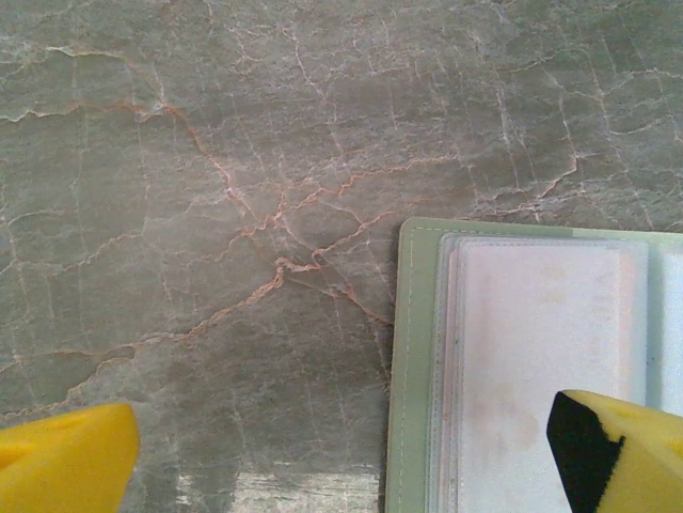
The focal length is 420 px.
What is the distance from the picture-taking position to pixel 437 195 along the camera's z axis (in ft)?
0.460

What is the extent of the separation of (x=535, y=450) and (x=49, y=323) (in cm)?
16.3

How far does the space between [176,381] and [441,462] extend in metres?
0.091

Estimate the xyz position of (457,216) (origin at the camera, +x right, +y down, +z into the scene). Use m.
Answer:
(0.040, -0.014, 0.140)

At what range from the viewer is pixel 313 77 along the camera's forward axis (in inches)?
5.49

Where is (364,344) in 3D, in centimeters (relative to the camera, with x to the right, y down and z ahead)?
(0.9, 2.9, 13.8)

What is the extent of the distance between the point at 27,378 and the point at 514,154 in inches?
6.93

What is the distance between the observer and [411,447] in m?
0.138

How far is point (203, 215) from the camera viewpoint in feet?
0.449

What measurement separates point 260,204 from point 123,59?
66 mm

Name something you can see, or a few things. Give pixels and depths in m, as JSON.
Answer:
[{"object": "pale pinkish card", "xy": [533, 354], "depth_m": 0.137}]

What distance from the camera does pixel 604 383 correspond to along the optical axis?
0.444 feet

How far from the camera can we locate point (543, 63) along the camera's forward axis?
14.3 cm

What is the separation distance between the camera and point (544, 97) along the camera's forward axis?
0.143 m

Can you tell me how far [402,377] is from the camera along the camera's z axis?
13.8 centimetres
